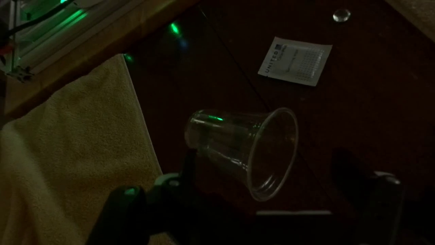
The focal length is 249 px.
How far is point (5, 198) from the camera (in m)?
0.413
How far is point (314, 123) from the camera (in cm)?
28.9
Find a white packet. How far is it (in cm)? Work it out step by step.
Pixel: (295, 61)
Edges: (266, 54), (323, 66)
Size in pixels = sqrt((323 - 266)^2 + (66 - 54)^2) = 58 px
Actual size: about 7.8 cm
Depth = focal length * actual size / size in pixels = 249 * 7.8 / 58 = 33.5 cm
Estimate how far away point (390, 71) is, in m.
0.279
